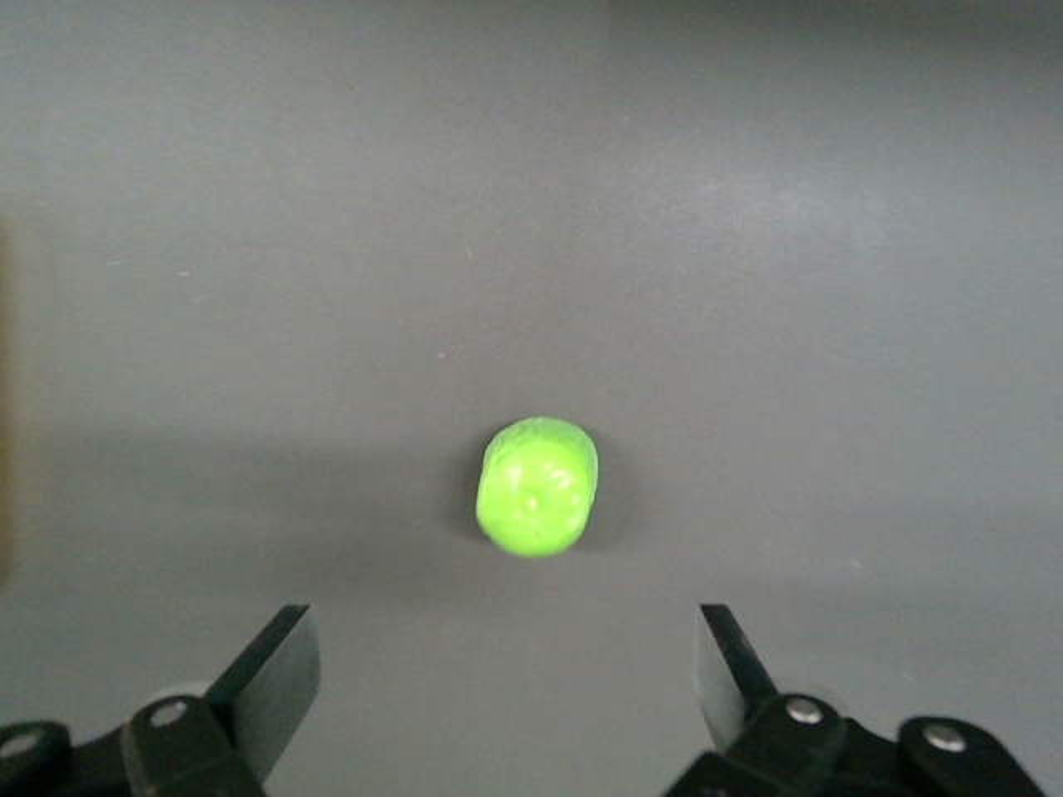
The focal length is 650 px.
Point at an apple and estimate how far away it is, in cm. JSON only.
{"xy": [535, 487], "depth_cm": 33.3}
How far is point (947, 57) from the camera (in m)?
0.363
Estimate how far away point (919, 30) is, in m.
0.361
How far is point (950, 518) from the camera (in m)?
0.403
